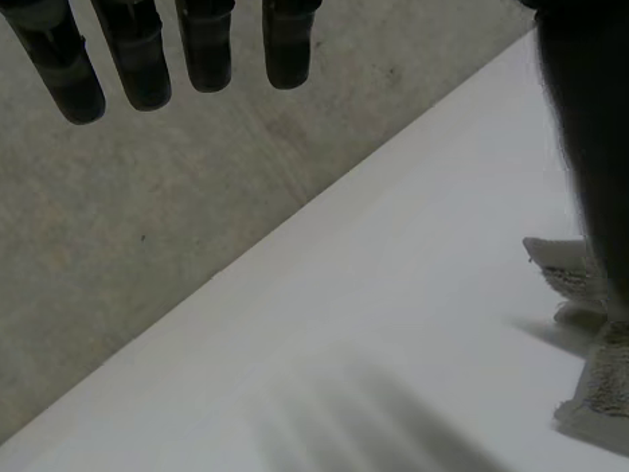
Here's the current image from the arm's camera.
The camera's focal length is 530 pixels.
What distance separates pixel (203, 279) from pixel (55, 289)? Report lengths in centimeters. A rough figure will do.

~19 centimeters

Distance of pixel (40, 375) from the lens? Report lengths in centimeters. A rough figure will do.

~67 centimeters

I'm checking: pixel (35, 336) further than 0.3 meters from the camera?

Yes

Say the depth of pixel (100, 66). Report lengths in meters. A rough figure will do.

~0.64 meters

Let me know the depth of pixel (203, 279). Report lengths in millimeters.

~723 millimeters

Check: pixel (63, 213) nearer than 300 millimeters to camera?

No

